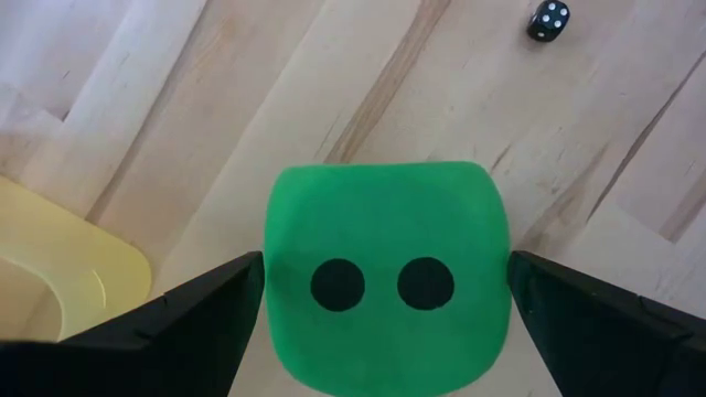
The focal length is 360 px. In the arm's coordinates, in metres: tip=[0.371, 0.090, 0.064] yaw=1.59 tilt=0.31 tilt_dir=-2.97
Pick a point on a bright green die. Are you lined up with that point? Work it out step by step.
Bright green die: at (385, 275)
Where the gripper would land: (389, 263)
Offset right in the image ≈ -0.001 m
Offset up in the image ≈ -0.004 m
Image right, in the arm's axes = (cos(yaw), sin(yaw)) = (cos(1.59), sin(1.59)) = (-0.019, 1.000)
Image up, in the arm's axes = (-sin(yaw), cos(yaw)) = (-1.000, -0.019)
Move = offset right * image right + offset up * image up = -0.001 * (-0.019, 1.000) + (-0.004) * (-1.000, -0.019) = (0.004, -0.001) m
Target = tip + move = (0.371, 0.090) + (0.004, -0.001) = (0.375, 0.089) m
Distance to move = sqrt(0.004^2 + (-0.001)^2) = 0.004 m
Lined up (within 0.02 m)? 0.004 < 0.02, so yes
